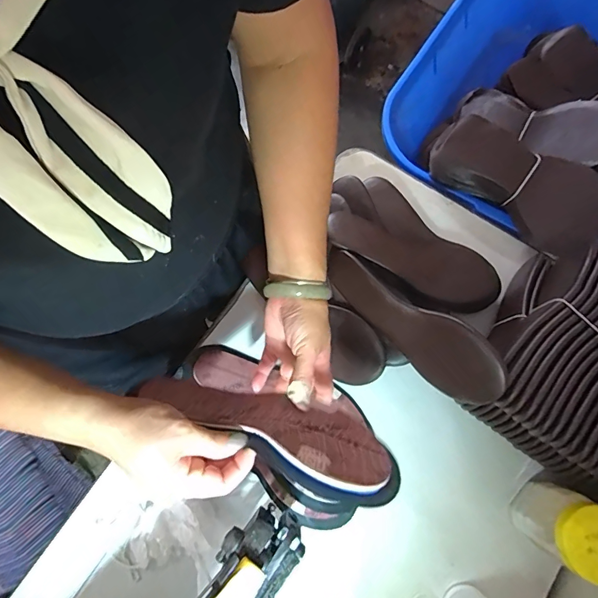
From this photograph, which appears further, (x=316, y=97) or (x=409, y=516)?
(x=409, y=516)

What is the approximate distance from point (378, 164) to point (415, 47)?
1.350m

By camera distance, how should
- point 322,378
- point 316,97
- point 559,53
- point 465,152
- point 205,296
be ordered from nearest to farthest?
point 316,97 < point 322,378 < point 205,296 < point 465,152 < point 559,53

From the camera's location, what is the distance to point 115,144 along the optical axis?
7.03 inches

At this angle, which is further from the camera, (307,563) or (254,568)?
(307,563)

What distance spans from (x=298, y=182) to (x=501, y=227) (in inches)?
15.43

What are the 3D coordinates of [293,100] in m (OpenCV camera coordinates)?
(-0.005, -0.168, 0.338)

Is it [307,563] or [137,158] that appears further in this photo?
[307,563]

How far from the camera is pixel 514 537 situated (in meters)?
0.507

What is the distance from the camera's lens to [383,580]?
498 millimetres

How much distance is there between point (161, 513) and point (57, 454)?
859 millimetres

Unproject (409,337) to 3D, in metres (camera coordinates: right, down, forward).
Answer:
(0.129, 0.044, 0.480)

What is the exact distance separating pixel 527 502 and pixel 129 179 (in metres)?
0.538

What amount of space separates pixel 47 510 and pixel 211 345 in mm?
797

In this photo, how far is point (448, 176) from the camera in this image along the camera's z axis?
1.942 ft

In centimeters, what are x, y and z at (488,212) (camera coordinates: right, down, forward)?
(28.8, -13.3, 61.7)

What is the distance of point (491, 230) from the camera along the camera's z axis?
602 mm

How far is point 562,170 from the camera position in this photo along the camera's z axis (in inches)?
21.42

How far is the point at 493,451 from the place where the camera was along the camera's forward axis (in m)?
0.512

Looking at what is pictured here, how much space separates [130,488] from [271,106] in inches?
18.90

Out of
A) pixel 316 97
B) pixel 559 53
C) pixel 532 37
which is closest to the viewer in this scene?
pixel 316 97

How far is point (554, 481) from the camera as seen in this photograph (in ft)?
1.637

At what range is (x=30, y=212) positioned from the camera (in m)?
0.169
